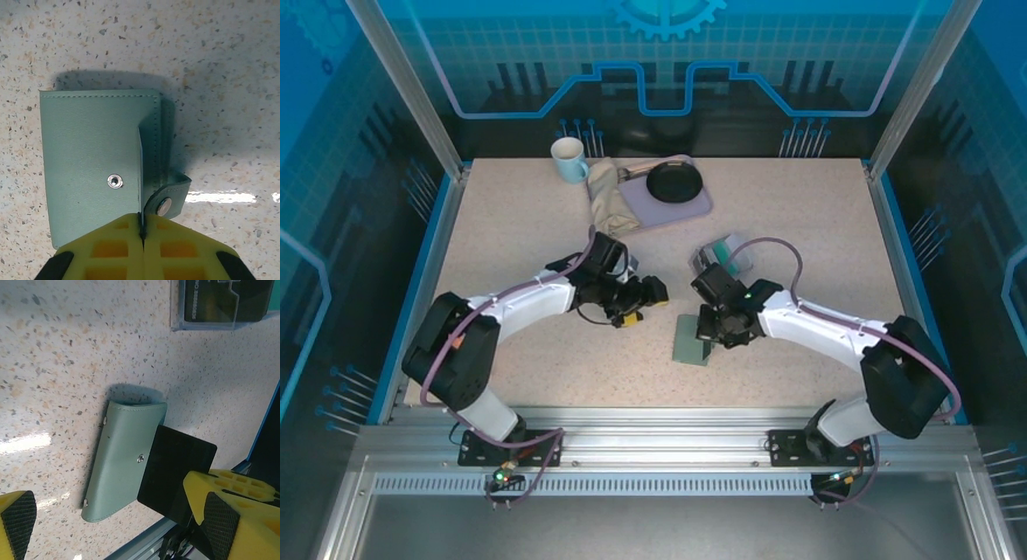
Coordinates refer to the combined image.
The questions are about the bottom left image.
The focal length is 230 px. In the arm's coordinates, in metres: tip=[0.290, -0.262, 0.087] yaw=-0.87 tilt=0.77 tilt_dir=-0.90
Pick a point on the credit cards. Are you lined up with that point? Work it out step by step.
Credit cards: pixel (224, 300)
Spot straight below the gripper: (35, 432)
Error right in the picture ~ 0.141 m
Error up in the picture ~ 0.072 m
Picture right, in the arm's axes = (cos(yaw), sin(yaw)) = (cos(-0.87), sin(-0.87)) = (0.645, -0.764)
Picture up, in the arm's axes = (-sin(yaw), cos(yaw)) = (0.764, 0.645)
Move = error right * picture right + error up * picture up = 0.141 * (0.645, -0.764) + 0.072 * (0.764, 0.645) = (0.146, -0.061) m
Target = tip + move = (0.290, -0.262) + (0.146, -0.061) = (0.436, -0.323) m
Length of the move = sqrt(0.146**2 + (-0.061)**2) = 0.158 m
Lined up (within 0.02 m)? 0.158 >= 0.02, so no
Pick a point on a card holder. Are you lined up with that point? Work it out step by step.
Card holder: pixel (119, 461)
Spot straight below the gripper: (35, 432)
Error right in the picture ~ 0.058 m
Error up in the picture ~ -0.045 m
Picture right, in the arm's axes = (cos(yaw), sin(yaw)) = (cos(-0.87), sin(-0.87)) = (0.645, -0.764)
Picture up, in the arm's axes = (-sin(yaw), cos(yaw)) = (0.764, 0.645)
Move = error right * picture right + error up * picture up = 0.058 * (0.645, -0.764) + (-0.045) * (0.764, 0.645) = (0.003, -0.073) m
Target = tip + move = (0.290, -0.262) + (0.003, -0.073) = (0.293, -0.335) m
Length of the move = sqrt(0.003**2 + (-0.073)**2) = 0.073 m
Lined up (within 0.02 m)? 0.073 >= 0.02, so no
